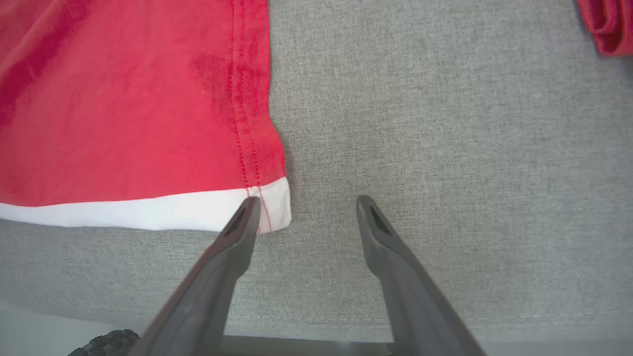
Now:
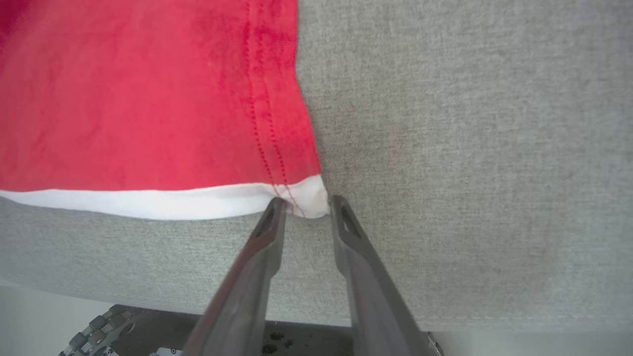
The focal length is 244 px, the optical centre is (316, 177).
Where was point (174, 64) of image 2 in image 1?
[169, 98]
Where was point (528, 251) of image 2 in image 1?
[461, 250]
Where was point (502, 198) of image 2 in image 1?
[430, 202]
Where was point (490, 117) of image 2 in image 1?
[414, 137]
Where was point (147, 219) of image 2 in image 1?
[135, 228]
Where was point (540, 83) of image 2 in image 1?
[451, 110]
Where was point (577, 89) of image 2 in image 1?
[481, 113]
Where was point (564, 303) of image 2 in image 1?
[504, 300]
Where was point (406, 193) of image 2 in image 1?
[353, 199]
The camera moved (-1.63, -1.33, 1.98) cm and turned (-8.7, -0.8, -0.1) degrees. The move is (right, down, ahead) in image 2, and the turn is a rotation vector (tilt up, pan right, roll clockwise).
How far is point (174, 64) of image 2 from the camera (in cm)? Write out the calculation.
Same point in image 1: (169, 98)
Lens distortion: small
Corrected for the turn = (169, 98) rotated by (8.7, 0.8, 0.1) degrees = (165, 55)
Parallax in x = 165 - 174 = -9 px, too small to triangulate
Depth: about 9.9 cm
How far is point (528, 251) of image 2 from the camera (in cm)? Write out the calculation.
Same point in image 1: (461, 250)
Lens distortion: too large to triangulate
Depth: about 9.4 cm
